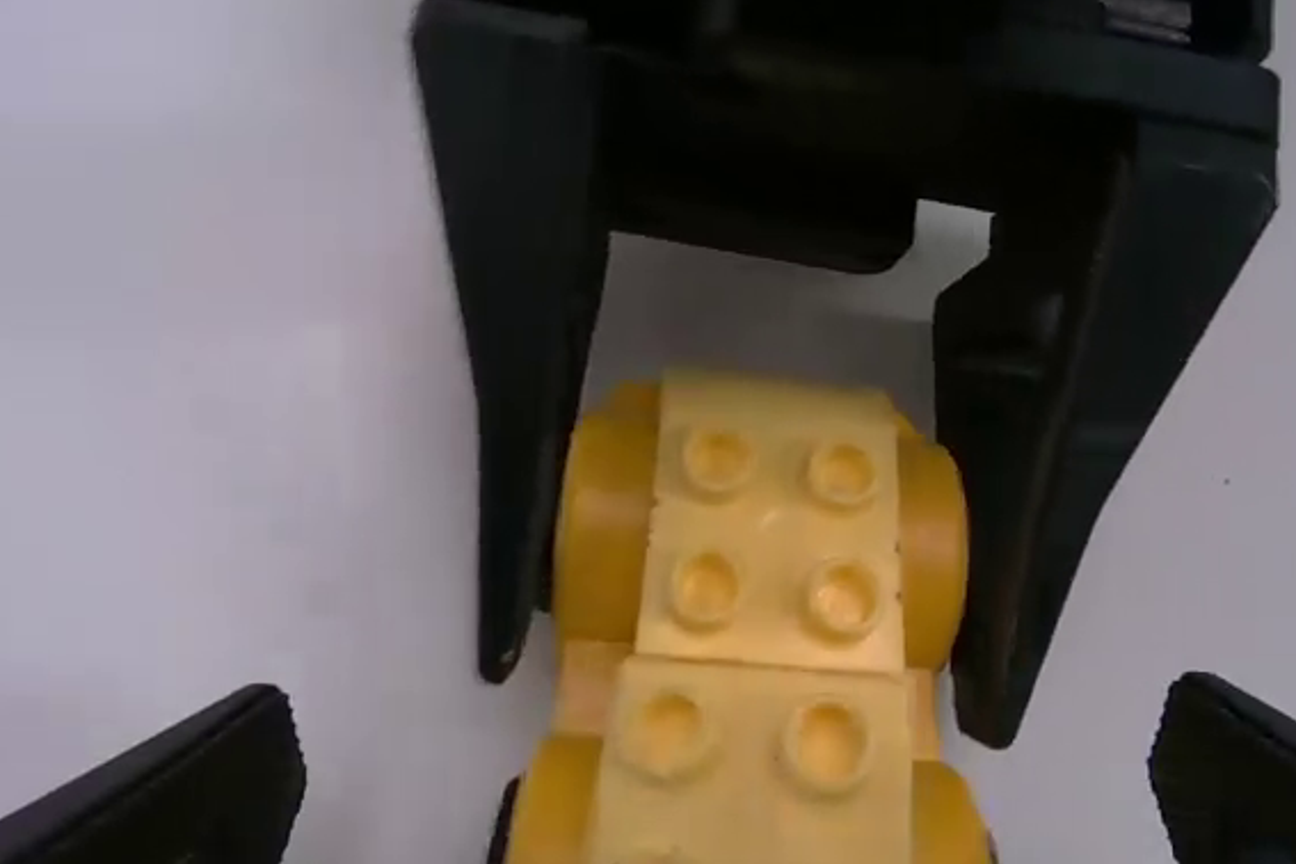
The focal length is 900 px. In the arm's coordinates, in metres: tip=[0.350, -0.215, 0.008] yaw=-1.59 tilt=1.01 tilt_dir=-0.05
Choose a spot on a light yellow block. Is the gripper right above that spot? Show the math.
Light yellow block: pixel (776, 522)
Spot straight below the gripper: (728, 738)
Error right in the image ≈ 0.006 m
Error up in the image ≈ 0.026 m
Image right, in the arm's axes = (cos(yaw), sin(yaw)) = (cos(-1.59), sin(-1.59)) = (-0.019, -1.000)
Image up, in the arm's axes = (-sin(yaw), cos(yaw)) = (1.000, -0.019)
Move = error right * image right + error up * image up = 0.006 * (-0.019, -1.000) + 0.026 * (1.000, -0.019) = (0.026, -0.006) m
Target = tip + move = (0.350, -0.215) + (0.026, -0.006) = (0.376, -0.221) m
Length of the move = sqrt(0.026^2 + (-0.006)^2) = 0.027 m
Lined up (within 0.02 m)? 0.027 >= 0.02, so no
